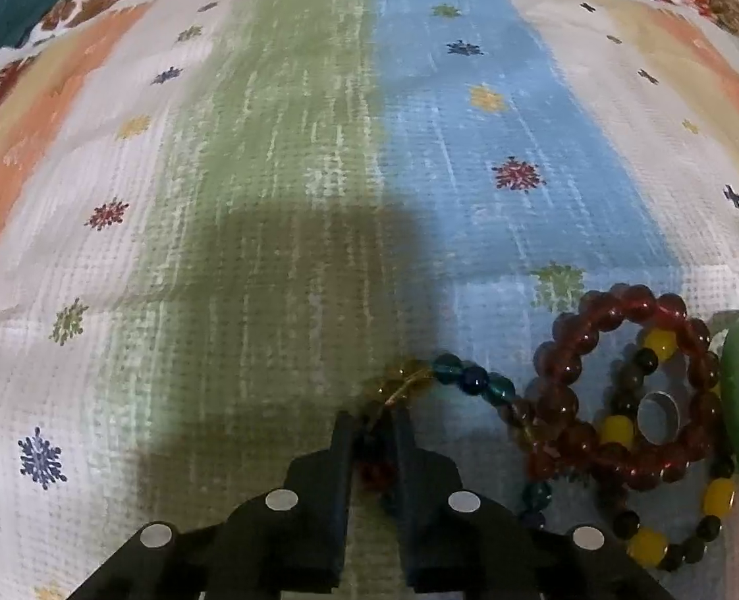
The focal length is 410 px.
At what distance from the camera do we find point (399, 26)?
0.746 feet

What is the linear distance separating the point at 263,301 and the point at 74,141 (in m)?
0.193

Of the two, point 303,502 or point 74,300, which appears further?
point 74,300

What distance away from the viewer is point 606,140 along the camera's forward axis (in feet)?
0.565

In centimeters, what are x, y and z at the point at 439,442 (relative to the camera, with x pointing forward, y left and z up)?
(11.2, -2.1, -4.2)

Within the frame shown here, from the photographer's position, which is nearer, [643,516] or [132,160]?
[643,516]

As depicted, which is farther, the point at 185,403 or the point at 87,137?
the point at 87,137

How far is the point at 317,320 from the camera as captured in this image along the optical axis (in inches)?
5.17

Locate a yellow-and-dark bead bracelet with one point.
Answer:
[655, 542]

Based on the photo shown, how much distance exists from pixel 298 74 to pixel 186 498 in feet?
0.694

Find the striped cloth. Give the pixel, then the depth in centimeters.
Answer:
(298,168), 16.4 centimeters

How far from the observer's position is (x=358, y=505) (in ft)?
0.343

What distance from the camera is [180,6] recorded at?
0.932ft

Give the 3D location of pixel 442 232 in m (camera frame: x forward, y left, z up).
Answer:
(0.146, -0.027, 0.025)

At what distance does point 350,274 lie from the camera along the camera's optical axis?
139 millimetres

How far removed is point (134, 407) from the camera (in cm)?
11.6

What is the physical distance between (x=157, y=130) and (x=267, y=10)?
153 mm

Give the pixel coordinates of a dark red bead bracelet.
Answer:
(614, 315)

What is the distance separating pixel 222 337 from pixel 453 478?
0.086 meters

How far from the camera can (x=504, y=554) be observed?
0.058m

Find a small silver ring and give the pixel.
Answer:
(658,416)
